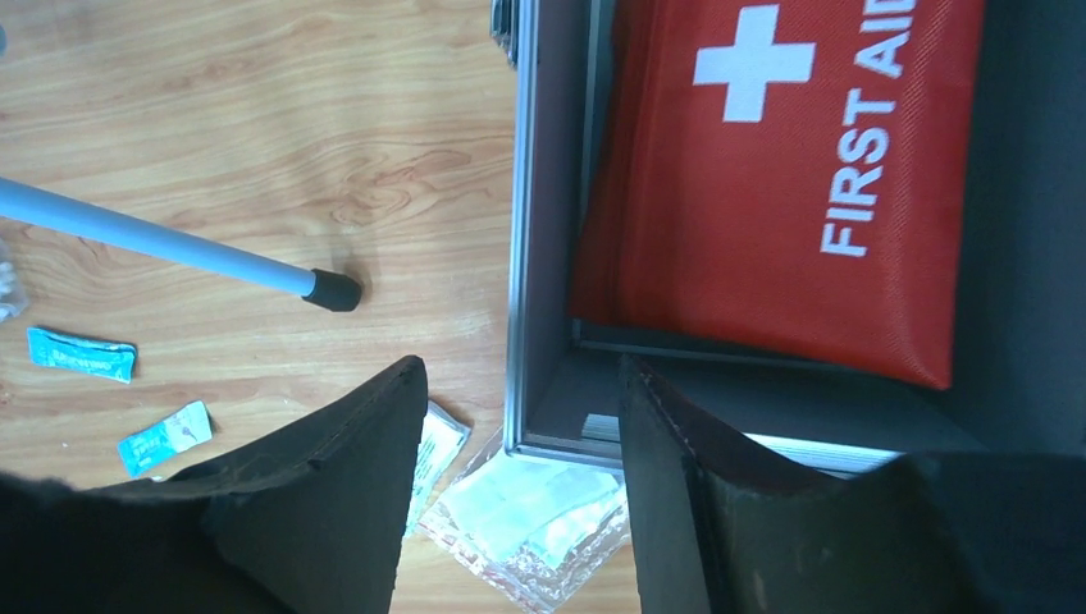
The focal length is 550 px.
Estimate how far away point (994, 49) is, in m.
0.191
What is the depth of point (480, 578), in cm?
31.3
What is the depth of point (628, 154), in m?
0.204
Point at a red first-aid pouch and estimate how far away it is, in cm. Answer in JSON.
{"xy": [781, 179], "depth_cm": 17.7}
